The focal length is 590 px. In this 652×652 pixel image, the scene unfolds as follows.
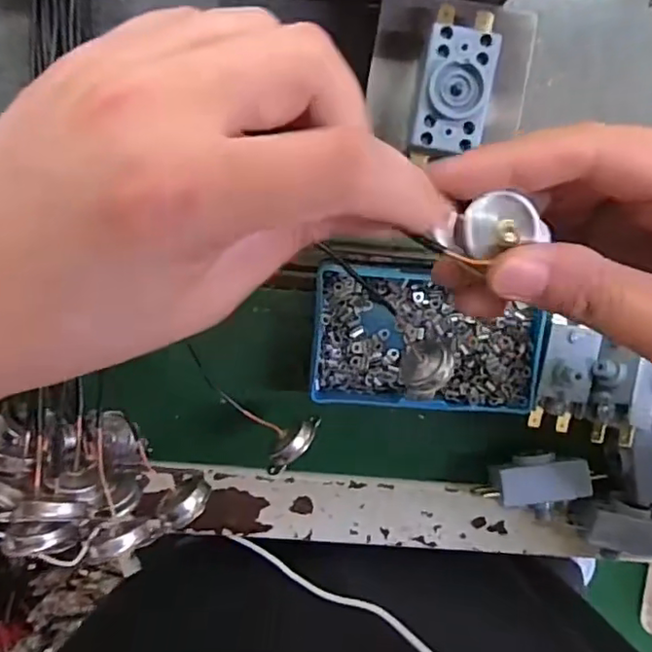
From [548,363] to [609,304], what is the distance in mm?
148

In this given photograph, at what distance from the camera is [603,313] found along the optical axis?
16.1 centimetres

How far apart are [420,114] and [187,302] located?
13.1 cm

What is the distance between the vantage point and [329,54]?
14.4 cm

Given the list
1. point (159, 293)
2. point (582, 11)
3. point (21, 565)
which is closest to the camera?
point (159, 293)

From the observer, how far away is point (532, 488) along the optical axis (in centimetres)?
31.0

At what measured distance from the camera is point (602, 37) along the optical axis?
27.2 cm

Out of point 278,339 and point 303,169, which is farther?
point 278,339

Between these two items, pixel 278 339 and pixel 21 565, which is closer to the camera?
pixel 278 339

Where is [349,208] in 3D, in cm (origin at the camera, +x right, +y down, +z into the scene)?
(0.5, -2.6, 13.2)

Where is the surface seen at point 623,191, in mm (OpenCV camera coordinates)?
(80, -36, 159)

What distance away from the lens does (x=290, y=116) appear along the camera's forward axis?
0.476ft

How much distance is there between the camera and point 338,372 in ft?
1.03

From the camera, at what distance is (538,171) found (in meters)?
0.16

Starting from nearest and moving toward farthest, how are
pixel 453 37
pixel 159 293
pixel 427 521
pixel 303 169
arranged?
pixel 303 169 → pixel 159 293 → pixel 453 37 → pixel 427 521

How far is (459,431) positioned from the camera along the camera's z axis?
0.33 meters

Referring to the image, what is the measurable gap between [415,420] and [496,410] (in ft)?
0.15

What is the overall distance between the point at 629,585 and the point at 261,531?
1.05 m

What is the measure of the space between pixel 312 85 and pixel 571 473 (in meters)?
0.25

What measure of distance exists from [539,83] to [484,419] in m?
0.17

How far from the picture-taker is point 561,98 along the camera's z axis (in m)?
0.27

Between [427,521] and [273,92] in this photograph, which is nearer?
[273,92]

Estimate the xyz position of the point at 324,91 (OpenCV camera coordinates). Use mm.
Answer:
(0, -57, 145)
